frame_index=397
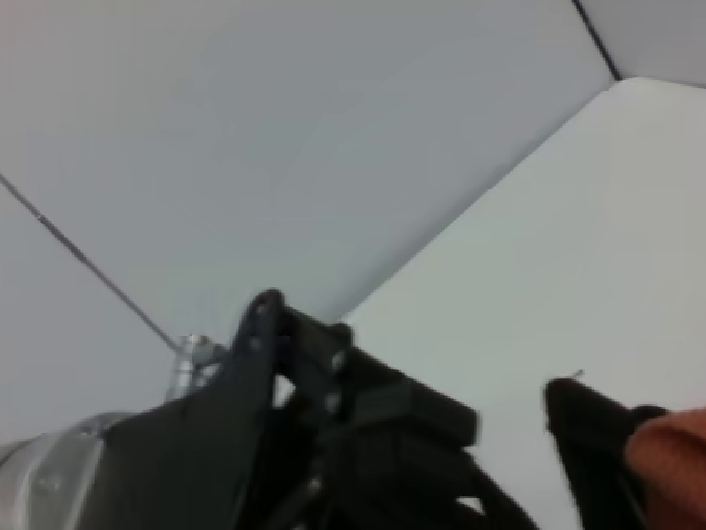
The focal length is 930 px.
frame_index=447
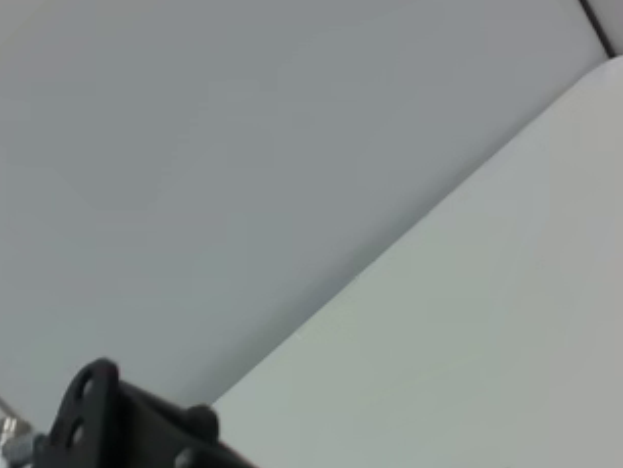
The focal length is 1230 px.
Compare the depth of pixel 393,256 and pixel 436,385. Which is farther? Pixel 393,256 is the more distant one.
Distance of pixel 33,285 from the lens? Close to 66.1 cm.
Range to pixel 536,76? I'd say 74.5 cm.
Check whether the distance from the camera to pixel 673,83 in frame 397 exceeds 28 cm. yes
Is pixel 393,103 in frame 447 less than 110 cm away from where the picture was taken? yes
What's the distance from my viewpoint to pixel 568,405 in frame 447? 53.6 cm from the camera.
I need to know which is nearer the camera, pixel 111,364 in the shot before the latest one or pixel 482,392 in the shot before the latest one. Pixel 482,392 in the shot before the latest one is nearer the lens.
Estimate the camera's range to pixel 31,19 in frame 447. Pixel 31,19 in frame 447 sits about 62.0 cm away.
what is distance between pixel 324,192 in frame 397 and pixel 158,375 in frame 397 Approximately 18.8 cm.
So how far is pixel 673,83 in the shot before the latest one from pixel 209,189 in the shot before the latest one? ~34.5 cm
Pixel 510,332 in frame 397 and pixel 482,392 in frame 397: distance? roughly 4.7 cm
